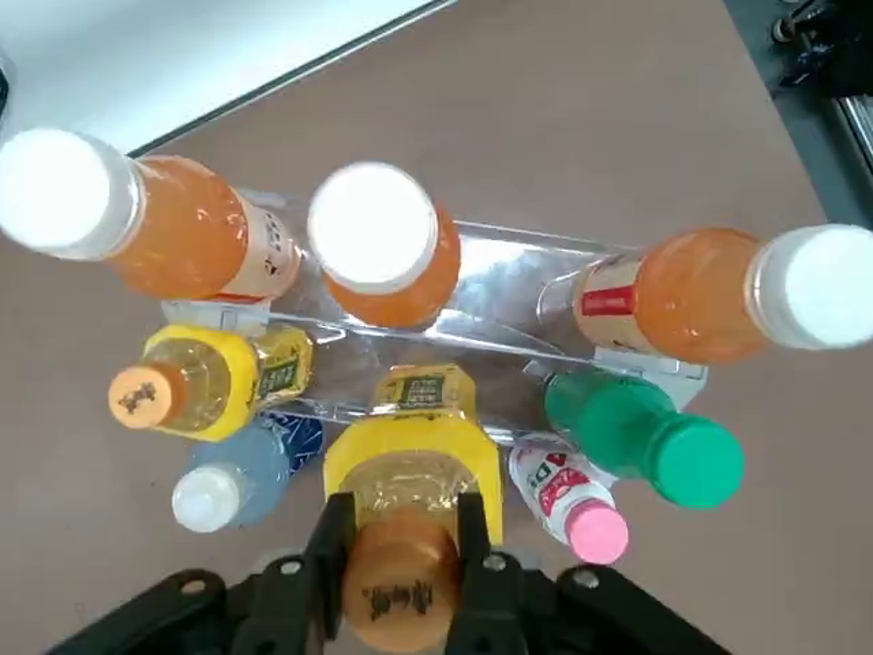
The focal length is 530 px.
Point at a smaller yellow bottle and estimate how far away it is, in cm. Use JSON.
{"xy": [205, 381], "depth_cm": 25.7}
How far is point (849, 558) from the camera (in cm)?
55.5
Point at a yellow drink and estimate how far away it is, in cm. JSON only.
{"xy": [411, 464], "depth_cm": 16.8}
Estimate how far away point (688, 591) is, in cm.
55.3
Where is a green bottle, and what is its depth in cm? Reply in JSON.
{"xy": [641, 435], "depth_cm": 27.8}
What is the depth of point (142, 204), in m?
0.18
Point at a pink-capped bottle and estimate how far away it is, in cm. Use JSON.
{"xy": [573, 498], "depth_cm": 37.2}
